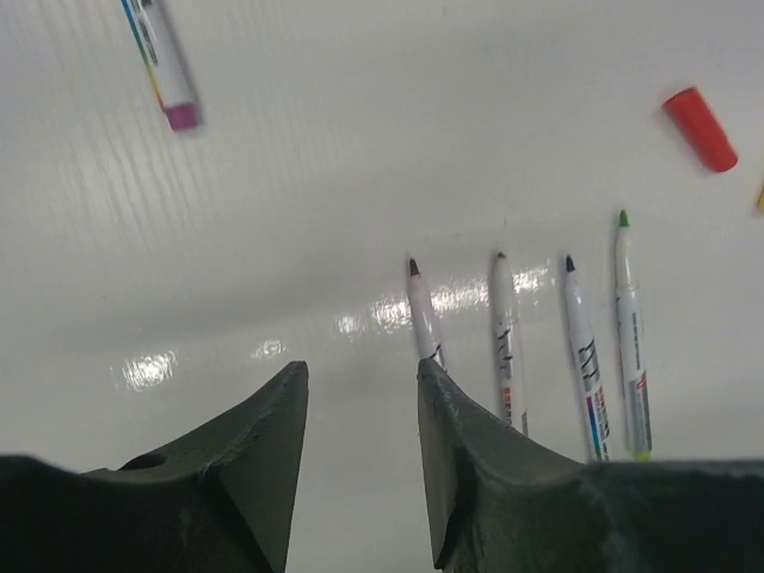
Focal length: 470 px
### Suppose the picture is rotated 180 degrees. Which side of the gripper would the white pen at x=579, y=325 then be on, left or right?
left

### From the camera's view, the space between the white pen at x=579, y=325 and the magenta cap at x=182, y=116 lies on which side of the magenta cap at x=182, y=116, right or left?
right

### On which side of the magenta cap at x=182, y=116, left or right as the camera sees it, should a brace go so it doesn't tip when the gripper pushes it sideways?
left

